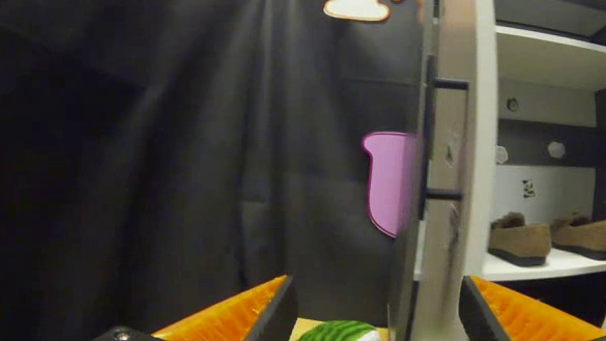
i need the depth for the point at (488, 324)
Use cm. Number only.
9.4
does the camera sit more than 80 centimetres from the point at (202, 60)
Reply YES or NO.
NO
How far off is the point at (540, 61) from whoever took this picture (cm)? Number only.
48.9
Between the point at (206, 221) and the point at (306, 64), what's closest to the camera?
point at (206, 221)
